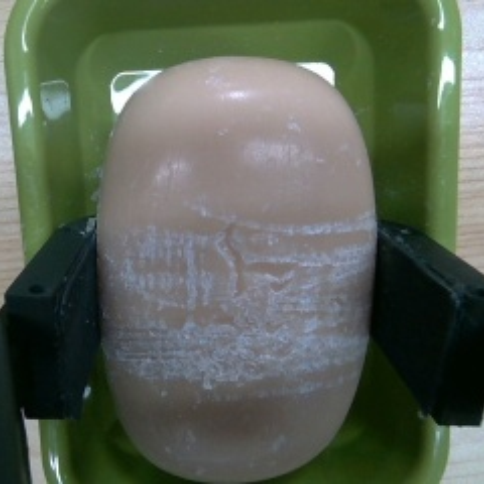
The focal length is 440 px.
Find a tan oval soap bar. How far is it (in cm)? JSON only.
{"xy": [238, 222], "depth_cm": 7.7}
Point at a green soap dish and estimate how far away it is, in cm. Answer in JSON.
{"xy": [87, 45], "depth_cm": 10.5}
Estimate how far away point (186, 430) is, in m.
0.09
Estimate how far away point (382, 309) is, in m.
0.09
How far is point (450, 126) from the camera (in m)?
0.09
